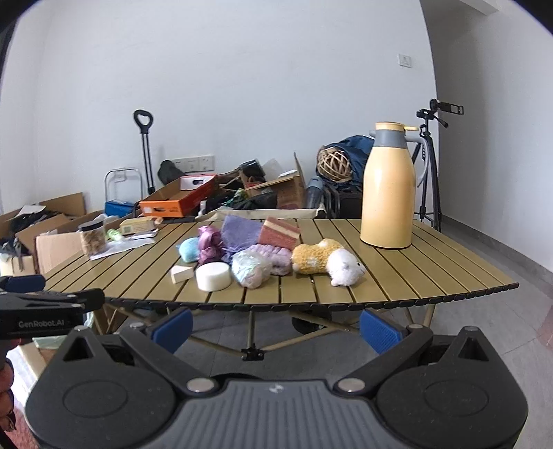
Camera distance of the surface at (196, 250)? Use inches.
21.7in from the camera.
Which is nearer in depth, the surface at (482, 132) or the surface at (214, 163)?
The surface at (214, 163) is closest.
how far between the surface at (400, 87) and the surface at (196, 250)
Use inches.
~59.3in
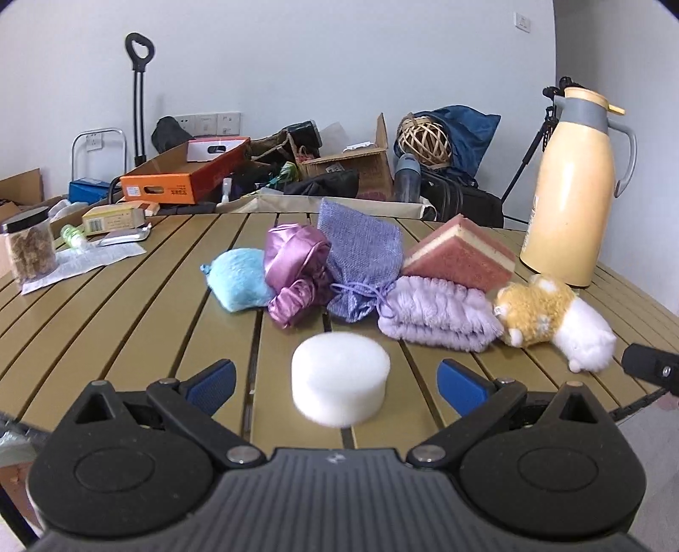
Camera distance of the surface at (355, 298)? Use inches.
10.1in from the camera.
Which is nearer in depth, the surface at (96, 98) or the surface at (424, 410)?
The surface at (424, 410) is closest.
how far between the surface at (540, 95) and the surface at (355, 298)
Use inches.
~59.7in
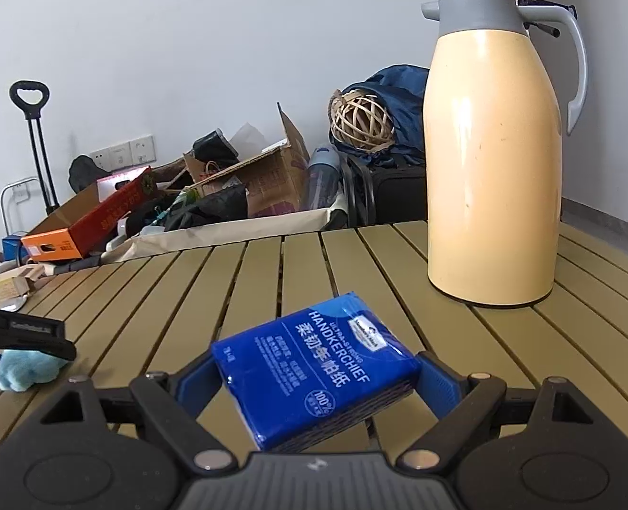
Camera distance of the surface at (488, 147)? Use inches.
10.0in from the camera.
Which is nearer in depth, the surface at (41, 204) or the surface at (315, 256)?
The surface at (315, 256) is closest.
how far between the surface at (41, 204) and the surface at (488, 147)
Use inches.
~56.8in
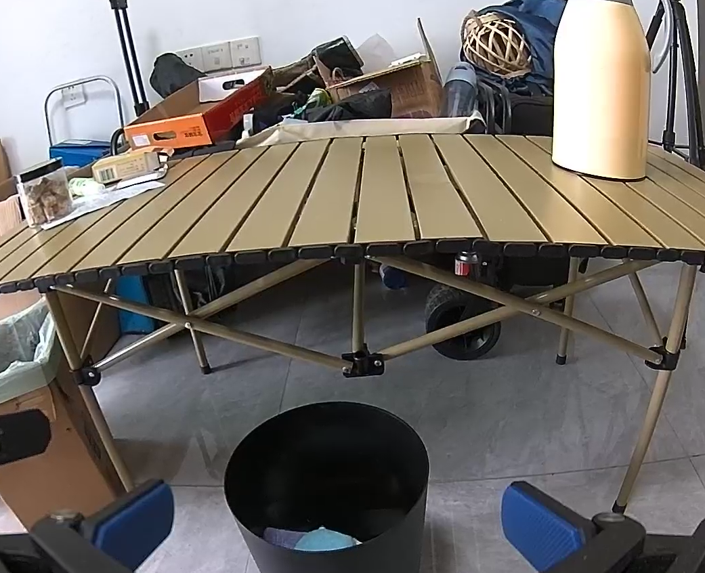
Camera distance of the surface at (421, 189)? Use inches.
23.1in from the camera.
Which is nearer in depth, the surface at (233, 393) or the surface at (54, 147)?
The surface at (233, 393) is closest.
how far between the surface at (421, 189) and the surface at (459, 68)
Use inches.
~25.1in
